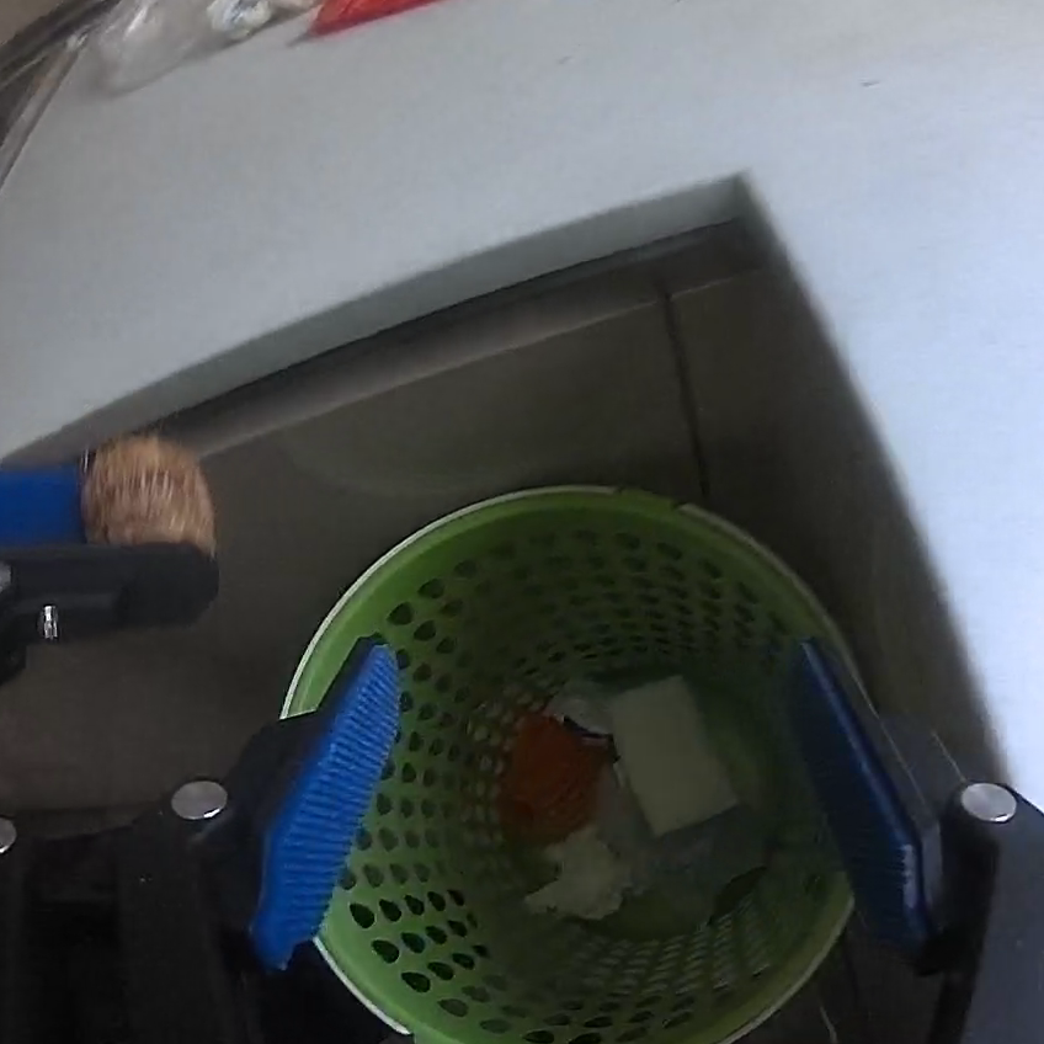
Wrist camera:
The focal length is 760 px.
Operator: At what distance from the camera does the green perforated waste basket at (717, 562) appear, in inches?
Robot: 13.3 inches
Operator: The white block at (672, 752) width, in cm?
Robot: 6.9 centimeters
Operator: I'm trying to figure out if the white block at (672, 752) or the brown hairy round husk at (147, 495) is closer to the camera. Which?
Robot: the brown hairy round husk
